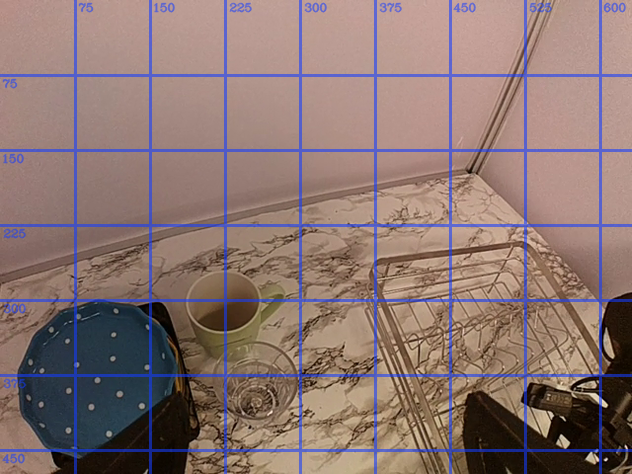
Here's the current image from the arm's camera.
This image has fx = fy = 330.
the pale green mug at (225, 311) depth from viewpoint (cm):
38.9
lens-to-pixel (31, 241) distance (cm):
40.8
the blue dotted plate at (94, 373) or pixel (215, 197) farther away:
pixel (215, 197)
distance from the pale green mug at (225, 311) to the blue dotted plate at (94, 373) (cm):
17.8
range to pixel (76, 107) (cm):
33.2
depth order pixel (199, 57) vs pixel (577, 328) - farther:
pixel (577, 328)
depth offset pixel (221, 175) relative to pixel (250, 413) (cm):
17.8
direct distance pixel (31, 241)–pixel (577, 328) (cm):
101.0
